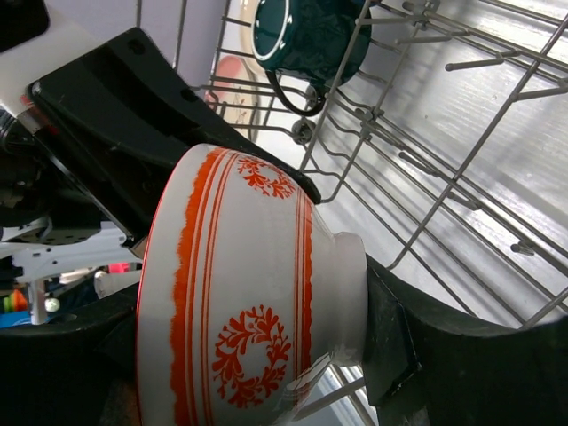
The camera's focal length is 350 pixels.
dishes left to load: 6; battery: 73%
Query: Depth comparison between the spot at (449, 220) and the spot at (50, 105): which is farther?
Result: The spot at (449, 220).
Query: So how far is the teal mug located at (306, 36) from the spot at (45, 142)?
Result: Approximately 221 millimeters.
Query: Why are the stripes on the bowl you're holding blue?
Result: They aren't blue; they're orange-red.
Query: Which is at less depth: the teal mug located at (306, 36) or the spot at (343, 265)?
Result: The spot at (343, 265).
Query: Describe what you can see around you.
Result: A black gripper is holding a white bowl with orange-red bands and leafy decorations. Behind it is a metal wire rack, with a dark green mug resting in it near the top. Other items are partly visible in the blurry background at the left.
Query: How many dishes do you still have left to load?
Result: 6 dishes
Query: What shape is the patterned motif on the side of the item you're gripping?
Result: It is a ring-shaped wreath of leaves.
